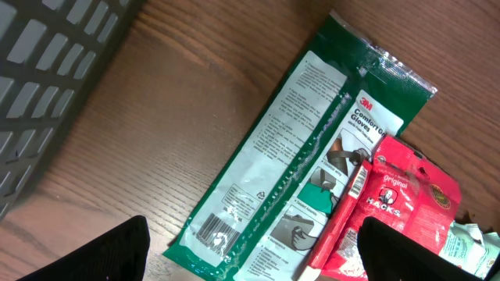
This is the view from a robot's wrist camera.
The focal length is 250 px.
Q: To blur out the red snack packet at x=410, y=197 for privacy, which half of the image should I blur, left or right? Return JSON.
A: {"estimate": "right"}
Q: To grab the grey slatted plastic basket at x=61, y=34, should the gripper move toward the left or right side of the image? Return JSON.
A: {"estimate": "left"}
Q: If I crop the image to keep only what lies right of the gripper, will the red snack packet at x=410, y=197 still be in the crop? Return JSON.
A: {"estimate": "yes"}
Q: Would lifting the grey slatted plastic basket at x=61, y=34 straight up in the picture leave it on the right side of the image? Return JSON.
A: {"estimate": "no"}
